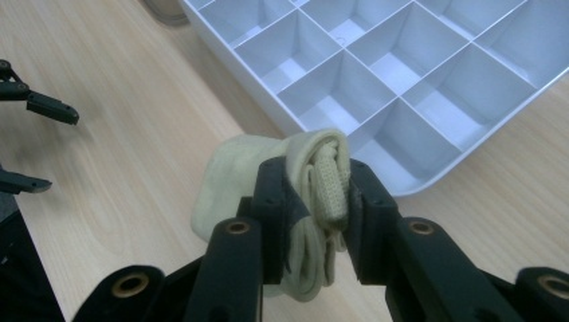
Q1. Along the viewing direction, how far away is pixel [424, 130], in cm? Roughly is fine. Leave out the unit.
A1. 21

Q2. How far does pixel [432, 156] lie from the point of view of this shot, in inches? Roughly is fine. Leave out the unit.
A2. 9

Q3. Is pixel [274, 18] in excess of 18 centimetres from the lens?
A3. Yes.

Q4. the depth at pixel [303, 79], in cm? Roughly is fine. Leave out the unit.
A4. 24

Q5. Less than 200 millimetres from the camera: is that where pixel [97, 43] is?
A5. No.

